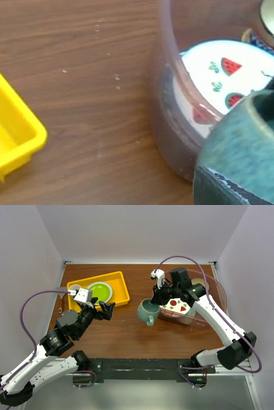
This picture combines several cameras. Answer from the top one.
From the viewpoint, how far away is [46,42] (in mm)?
636

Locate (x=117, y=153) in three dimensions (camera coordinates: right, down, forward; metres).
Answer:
(-0.028, 0.069, 0.547)

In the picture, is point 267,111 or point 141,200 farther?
point 141,200

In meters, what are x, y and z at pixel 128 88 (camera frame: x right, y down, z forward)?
(-0.014, -0.020, 0.625)

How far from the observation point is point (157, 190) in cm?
53.0

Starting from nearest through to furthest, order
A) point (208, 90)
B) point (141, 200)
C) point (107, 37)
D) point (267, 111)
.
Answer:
1. point (267, 111)
2. point (141, 200)
3. point (208, 90)
4. point (107, 37)

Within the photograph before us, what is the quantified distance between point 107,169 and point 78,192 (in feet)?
0.17

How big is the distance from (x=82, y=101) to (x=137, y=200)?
16.4 cm

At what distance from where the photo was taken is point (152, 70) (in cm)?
59.4

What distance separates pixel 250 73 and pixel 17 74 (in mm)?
339

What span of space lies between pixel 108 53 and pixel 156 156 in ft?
0.64

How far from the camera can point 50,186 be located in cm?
48.8

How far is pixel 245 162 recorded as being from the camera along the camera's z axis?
278 mm

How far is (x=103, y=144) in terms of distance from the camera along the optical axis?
0.55 meters

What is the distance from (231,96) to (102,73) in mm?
195

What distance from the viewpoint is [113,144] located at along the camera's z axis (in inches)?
21.84

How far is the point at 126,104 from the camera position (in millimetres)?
605

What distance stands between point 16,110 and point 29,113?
1.9 cm

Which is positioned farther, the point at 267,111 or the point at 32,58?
the point at 32,58

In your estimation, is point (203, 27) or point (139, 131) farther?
point (203, 27)

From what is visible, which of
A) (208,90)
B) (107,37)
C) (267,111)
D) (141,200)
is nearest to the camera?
(267,111)

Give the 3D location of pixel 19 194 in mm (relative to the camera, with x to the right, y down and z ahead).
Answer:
(-140, 109, 470)

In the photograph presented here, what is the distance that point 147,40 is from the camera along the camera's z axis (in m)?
0.71
